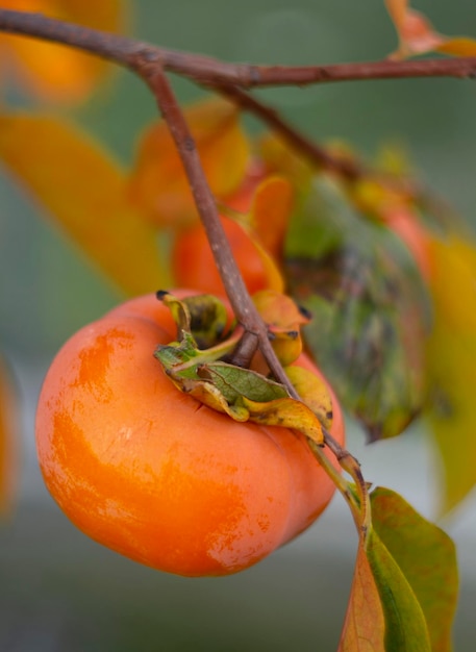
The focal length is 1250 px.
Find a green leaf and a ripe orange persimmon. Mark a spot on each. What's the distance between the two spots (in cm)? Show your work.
Green leaf: pixel (359, 308), depth ≈ 39.8 cm
Ripe orange persimmon: pixel (168, 455), depth ≈ 27.9 cm
Gap across the image ≈ 6.4 cm
Depth gap = 39.8 − 27.9 = 11.9 cm
Straight-line distance = √(gap across the image² + depth gap²) = √(6.4² + 11.9²) = 13.5 cm
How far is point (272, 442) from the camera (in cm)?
29.3
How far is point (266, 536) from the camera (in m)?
0.291
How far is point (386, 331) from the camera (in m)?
0.400
